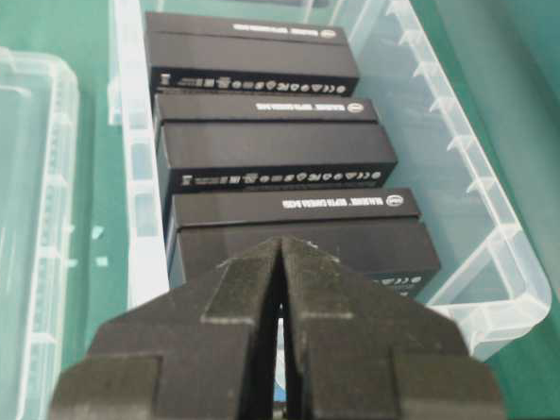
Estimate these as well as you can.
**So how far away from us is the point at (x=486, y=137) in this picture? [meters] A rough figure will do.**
0.58

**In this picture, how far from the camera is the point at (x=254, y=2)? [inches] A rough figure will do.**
18

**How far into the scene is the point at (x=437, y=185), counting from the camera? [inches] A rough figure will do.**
14

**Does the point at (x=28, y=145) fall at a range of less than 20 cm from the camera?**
No

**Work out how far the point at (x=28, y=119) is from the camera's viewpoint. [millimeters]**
474

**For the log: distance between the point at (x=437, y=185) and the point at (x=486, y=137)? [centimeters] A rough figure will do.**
25

